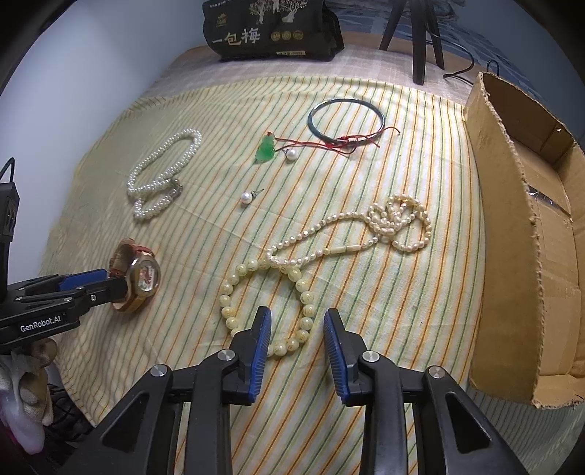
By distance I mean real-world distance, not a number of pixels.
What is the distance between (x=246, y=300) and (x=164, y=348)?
7.9 centimetres

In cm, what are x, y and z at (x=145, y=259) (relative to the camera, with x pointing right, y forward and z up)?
(-11.8, 15.0, -0.5)

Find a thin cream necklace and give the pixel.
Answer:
(366, 234)

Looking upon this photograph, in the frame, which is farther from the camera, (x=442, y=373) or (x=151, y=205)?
(x=151, y=205)

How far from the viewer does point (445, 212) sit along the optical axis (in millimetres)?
130

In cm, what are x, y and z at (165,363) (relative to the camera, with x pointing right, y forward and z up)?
(-9.6, 13.4, -8.2)

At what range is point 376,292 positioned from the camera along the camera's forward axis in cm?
12.5

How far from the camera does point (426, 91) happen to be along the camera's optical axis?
0.598ft

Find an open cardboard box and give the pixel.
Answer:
(512, 219)

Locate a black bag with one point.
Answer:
(274, 29)

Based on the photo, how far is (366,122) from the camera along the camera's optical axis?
0.559 ft

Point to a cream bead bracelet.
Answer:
[226, 311]

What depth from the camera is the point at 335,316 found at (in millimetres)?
107

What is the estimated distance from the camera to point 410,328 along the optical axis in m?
0.114

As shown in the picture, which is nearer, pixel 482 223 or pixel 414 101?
pixel 482 223

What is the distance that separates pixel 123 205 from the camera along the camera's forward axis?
0.195 meters

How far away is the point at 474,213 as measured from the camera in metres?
0.125

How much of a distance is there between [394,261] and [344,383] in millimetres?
86

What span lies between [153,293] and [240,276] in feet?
0.262

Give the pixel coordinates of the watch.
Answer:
[144,279]

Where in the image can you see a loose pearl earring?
[247,197]

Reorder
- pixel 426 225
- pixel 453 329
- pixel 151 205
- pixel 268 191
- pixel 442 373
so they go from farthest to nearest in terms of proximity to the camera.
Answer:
pixel 151 205
pixel 268 191
pixel 426 225
pixel 453 329
pixel 442 373

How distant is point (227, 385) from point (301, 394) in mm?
68
